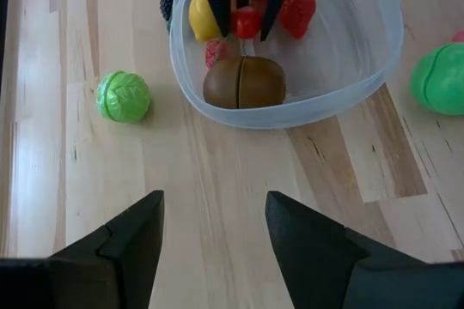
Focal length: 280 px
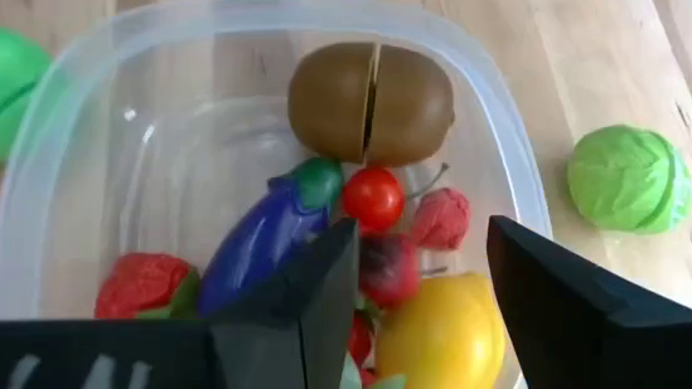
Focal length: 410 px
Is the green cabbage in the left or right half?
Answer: right
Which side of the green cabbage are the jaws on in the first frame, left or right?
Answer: right
